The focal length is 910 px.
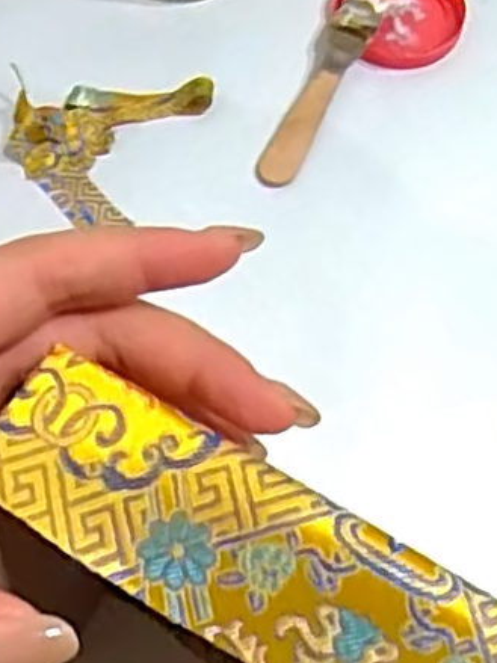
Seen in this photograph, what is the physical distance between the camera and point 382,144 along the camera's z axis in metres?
0.448

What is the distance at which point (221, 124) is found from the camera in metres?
0.451

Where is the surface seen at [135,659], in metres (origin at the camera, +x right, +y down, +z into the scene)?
(-0.042, 0.120, 0.354)

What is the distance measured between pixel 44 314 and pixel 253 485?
6.0 centimetres

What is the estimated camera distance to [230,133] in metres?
0.450

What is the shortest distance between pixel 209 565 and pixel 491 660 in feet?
0.191

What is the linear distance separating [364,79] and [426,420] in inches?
7.06

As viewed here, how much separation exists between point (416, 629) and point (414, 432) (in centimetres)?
22.8

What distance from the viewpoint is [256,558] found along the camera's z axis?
19.0cm

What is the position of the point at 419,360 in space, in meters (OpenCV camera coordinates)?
(0.078, 0.012, 0.416)

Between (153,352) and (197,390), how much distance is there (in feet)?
0.045

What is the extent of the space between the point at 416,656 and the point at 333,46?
0.343m

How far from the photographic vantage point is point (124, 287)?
21.1 cm

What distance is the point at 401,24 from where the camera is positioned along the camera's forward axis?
47.7 cm

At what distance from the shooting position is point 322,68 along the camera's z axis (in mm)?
452

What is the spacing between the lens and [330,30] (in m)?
0.460

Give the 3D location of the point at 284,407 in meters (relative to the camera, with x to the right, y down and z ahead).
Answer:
(0.009, 0.017, 0.221)

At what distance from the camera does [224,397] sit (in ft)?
0.718
